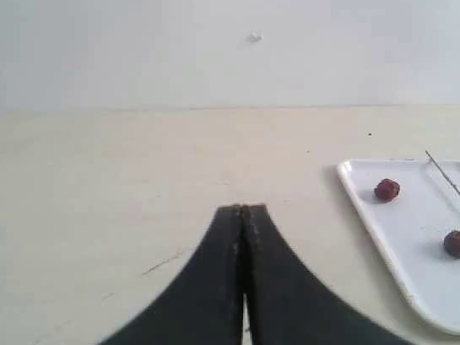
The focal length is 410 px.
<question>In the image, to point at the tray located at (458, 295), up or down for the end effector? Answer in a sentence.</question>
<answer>The gripper, to aim squarely at the tray, must move in the image down.</answer>
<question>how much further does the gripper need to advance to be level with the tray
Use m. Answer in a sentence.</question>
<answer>Only counting the approach direction, the tray is forward of the fingertip plane by 0.192 m.</answer>
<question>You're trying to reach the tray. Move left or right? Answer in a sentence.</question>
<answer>Relative to my fingers, the tray is on my right.</answer>
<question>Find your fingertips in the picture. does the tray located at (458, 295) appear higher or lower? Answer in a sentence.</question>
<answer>The tray located at (458, 295) is lower in the picture.</answer>
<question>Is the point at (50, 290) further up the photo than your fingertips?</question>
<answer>No.</answer>
